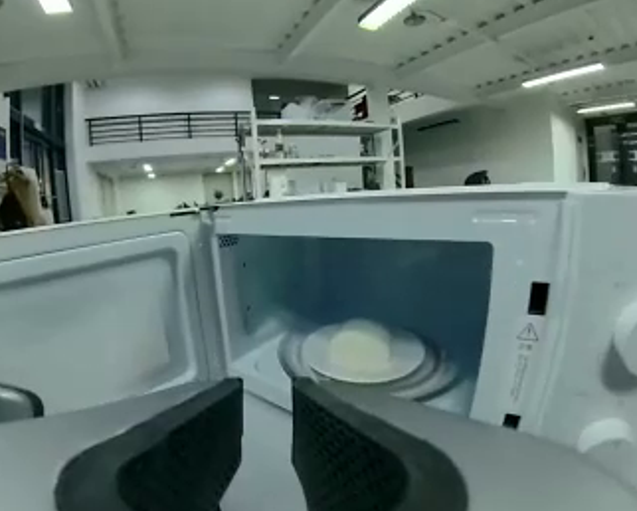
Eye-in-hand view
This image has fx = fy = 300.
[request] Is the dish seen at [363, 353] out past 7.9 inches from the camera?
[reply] yes
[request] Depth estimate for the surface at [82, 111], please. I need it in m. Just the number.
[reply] 3.252
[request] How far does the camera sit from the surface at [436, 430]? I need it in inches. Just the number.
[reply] 2.8
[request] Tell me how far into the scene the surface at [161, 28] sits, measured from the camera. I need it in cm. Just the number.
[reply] 222.4
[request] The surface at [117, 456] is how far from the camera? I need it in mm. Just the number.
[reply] 52
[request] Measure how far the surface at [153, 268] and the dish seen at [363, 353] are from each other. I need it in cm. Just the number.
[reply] 26.1
